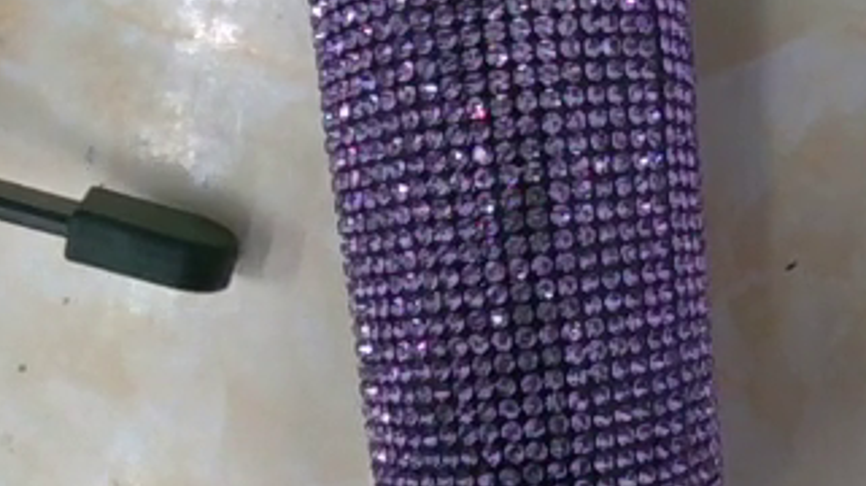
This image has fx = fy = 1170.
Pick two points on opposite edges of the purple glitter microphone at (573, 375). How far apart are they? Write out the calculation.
Real span: about 3.8 cm
Endpoints: (365, 401), (711, 359)
Span in the image = sqrt((711 - 365)^2 + (401 - 359)^2) = 349 px
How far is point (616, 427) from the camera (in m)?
0.12
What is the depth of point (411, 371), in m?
0.12
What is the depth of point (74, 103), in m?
0.17
